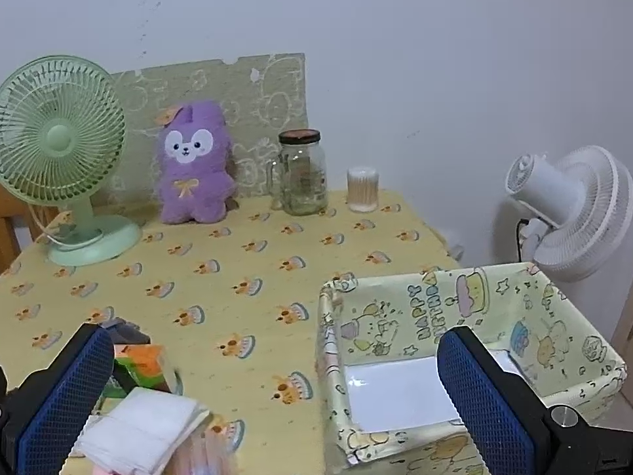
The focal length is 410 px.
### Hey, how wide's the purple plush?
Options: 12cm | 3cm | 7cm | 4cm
12cm

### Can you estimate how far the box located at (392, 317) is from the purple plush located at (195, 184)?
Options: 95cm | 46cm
46cm

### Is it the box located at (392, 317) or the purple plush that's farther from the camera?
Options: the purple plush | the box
the purple plush

